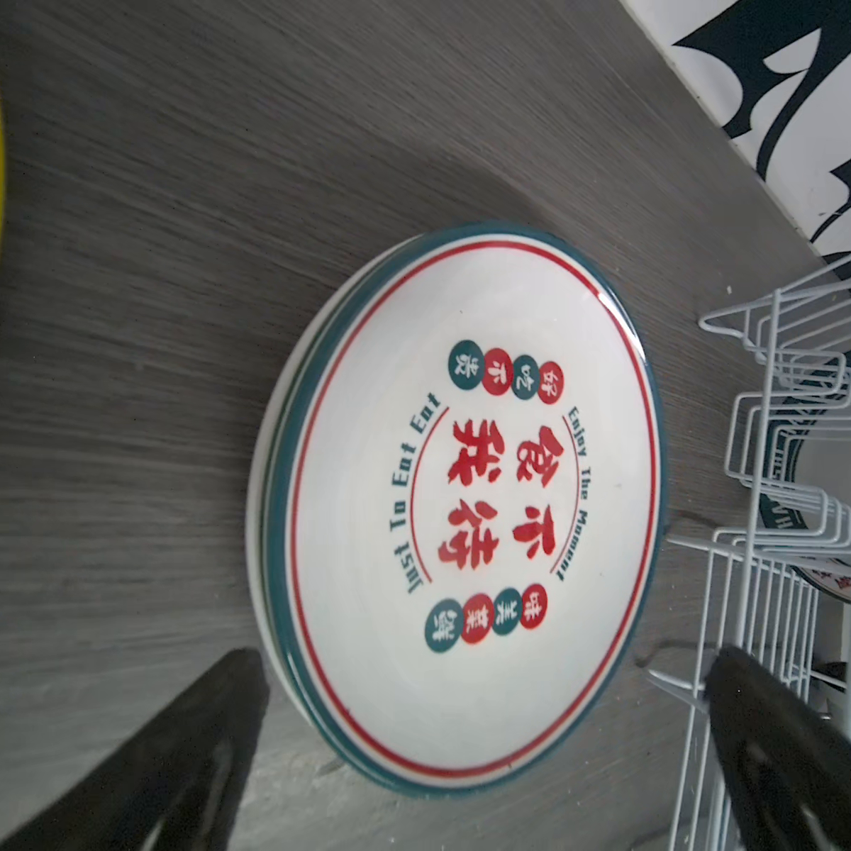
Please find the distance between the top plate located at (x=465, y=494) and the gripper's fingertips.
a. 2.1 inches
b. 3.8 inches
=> b
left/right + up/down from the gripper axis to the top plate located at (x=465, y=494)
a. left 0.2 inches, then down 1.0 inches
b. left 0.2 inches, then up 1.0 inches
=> a
